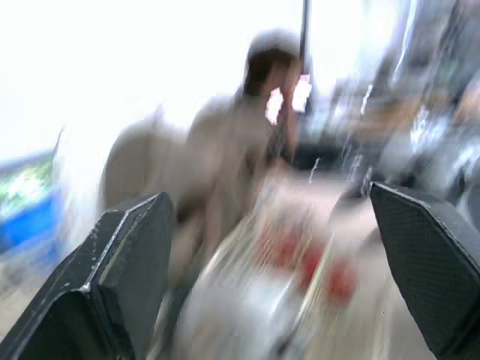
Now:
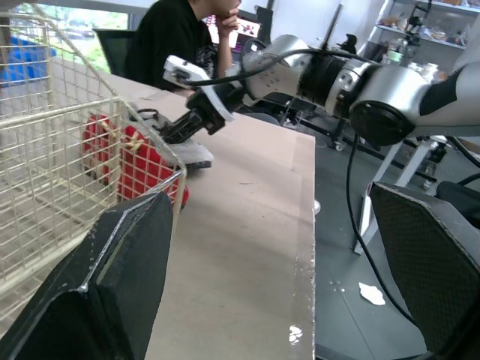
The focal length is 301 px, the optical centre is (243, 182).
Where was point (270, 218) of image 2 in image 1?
hidden
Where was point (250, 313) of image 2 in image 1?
out of view
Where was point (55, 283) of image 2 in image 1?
on the gripper
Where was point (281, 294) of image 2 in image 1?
out of view
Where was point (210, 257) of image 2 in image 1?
[404, 337]
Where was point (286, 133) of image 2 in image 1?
hidden
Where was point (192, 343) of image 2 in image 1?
out of view
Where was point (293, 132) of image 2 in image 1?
hidden
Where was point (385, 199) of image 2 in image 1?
on the gripper
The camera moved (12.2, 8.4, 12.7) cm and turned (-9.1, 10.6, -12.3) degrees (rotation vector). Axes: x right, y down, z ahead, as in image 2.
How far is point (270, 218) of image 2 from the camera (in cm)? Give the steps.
In image 1: hidden, so can't triangulate
Estimated depth: about 38.3 cm
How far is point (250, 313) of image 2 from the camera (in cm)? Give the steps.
In image 1: out of view, so can't triangulate
Estimated depth: about 26.0 cm
